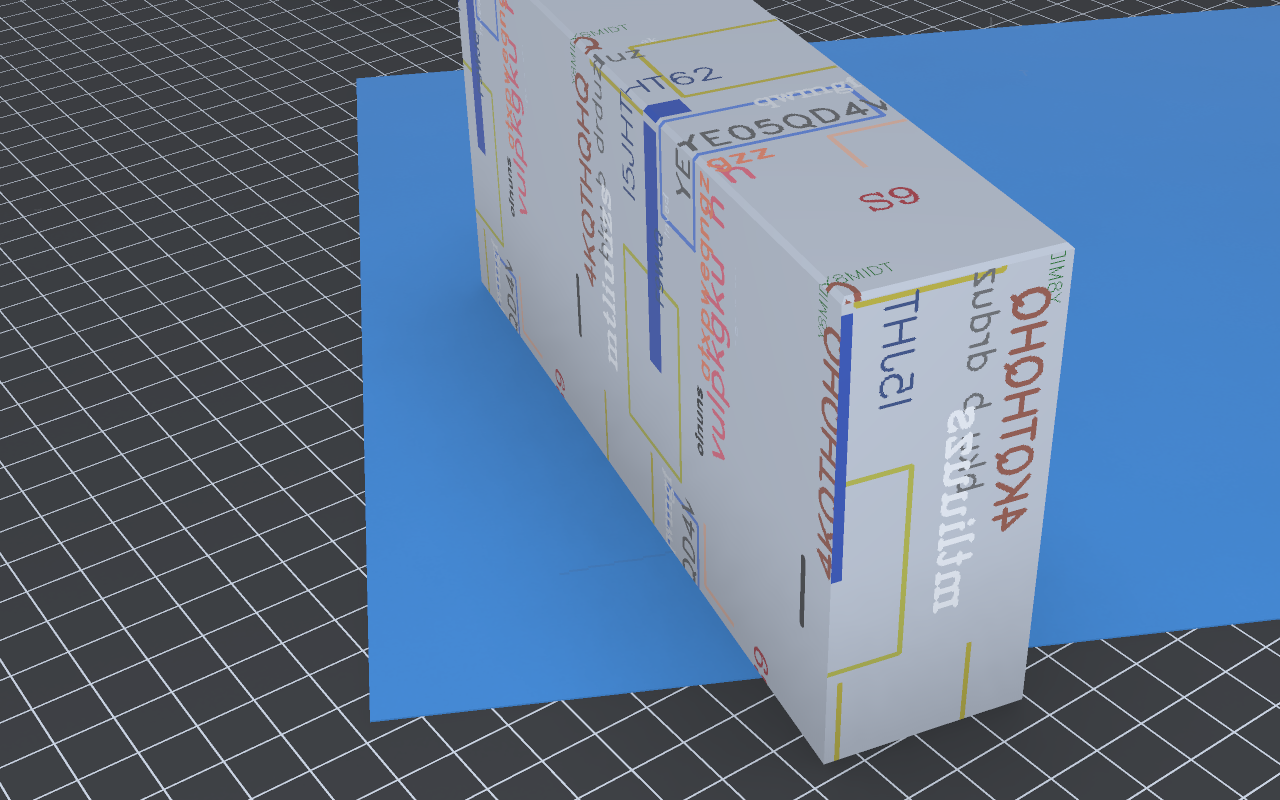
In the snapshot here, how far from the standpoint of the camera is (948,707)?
0.966 ft

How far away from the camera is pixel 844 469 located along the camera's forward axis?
259mm

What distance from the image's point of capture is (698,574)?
0.33 metres

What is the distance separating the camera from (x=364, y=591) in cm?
33.0

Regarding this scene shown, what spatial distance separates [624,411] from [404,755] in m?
0.08

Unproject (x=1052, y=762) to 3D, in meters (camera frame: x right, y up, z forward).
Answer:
(0.065, -0.057, 0.290)

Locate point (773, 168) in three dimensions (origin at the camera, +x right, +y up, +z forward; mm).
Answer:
(20, 35, 276)

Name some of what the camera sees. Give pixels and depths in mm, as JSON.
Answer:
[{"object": "box", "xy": [781, 341], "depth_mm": 266}]

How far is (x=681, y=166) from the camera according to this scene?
0.939 feet

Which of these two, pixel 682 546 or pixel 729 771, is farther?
pixel 682 546

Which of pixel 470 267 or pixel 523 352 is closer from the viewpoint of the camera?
pixel 523 352

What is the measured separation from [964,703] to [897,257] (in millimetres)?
82

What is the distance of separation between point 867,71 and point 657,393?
220 mm

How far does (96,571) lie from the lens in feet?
1.11

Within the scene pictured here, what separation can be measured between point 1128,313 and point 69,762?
23.7cm

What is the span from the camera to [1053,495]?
34.8 centimetres

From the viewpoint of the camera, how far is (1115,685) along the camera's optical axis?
30.5 centimetres
